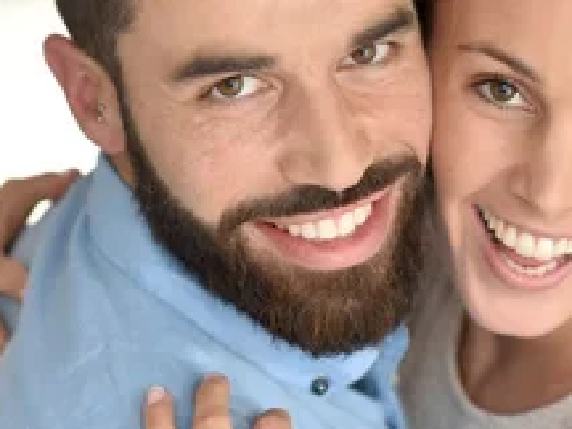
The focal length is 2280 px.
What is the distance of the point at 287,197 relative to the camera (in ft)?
4.90

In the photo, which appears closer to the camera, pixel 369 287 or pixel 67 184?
pixel 369 287

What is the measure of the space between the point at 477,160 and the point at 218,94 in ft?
0.93

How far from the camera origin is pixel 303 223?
1510 millimetres

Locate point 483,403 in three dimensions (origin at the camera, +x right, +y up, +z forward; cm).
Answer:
(16, -15, 185)

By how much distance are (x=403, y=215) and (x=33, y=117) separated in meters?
2.31

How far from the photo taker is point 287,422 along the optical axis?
1500 mm

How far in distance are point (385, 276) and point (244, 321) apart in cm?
10

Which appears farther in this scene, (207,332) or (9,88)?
(9,88)

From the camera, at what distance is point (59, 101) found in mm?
3847

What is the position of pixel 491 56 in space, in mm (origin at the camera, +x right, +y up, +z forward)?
(150, 115, 1666)

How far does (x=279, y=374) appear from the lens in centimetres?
155

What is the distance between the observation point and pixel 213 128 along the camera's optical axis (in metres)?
1.49

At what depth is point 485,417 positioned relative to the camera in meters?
1.80

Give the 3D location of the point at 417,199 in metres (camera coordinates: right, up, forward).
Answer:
(0.09, 0.01, 1.58)

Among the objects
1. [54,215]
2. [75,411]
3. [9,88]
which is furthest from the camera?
[9,88]

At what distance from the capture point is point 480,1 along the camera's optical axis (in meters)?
1.68

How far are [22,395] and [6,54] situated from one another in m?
2.27

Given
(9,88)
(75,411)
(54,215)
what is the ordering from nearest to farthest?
(75,411)
(54,215)
(9,88)

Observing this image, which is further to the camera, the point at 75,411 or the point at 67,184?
the point at 67,184

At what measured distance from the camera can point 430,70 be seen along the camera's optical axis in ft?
5.59

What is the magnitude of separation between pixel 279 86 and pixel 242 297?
0.48 ft
